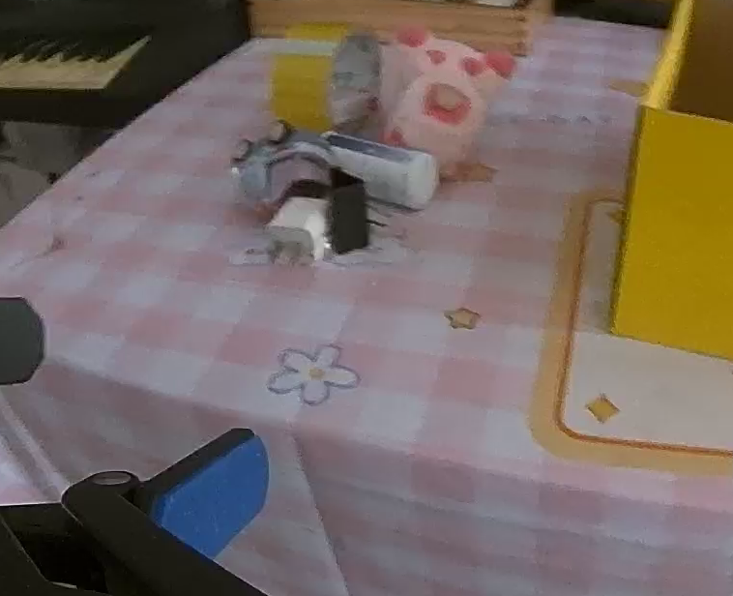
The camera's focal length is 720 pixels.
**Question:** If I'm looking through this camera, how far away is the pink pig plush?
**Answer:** 42.0 cm

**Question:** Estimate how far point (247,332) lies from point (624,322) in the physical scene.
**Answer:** 18.2 cm

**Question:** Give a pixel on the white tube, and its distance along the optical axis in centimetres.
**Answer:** (382,163), 41.8 cm

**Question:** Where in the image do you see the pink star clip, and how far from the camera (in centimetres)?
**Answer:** I don't see any pink star clip in this image.

